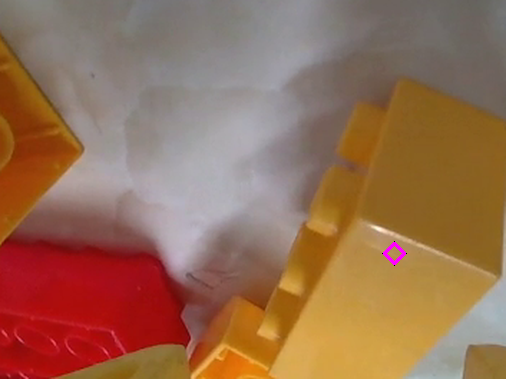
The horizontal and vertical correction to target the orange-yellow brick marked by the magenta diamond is 8 millimeters right and 32 millimeters up.
